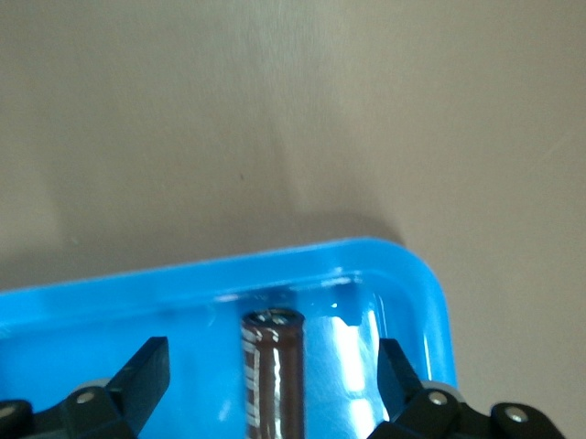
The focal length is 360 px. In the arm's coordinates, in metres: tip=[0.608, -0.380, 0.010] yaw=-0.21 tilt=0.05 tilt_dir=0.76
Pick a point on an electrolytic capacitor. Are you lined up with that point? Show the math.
Electrolytic capacitor: pixel (272, 374)
Spot straight below the gripper: (273, 357)
Offset right in the picture ≈ -0.001 m
Offset up in the picture ≈ -0.002 m
Picture right, in the arm's axes = (cos(yaw), sin(yaw)) = (cos(-0.21), sin(-0.21)) = (0.978, -0.208)
Picture up, in the arm's axes = (-sin(yaw), cos(yaw)) = (0.208, 0.978)
Move = offset right × picture right + offset up × picture up = -0.001 × (0.978, -0.208) + (-0.002) × (0.208, 0.978) = (-0.001, -0.002) m
Target = tip + move = (0.608, -0.380) + (-0.001, -0.002) = (0.607, -0.382) m
Distance to move = √((-0.001)² + (-0.002)²) = 0.002 m
Lined up (within 0.02 m)? 0.002 < 0.02, so yes
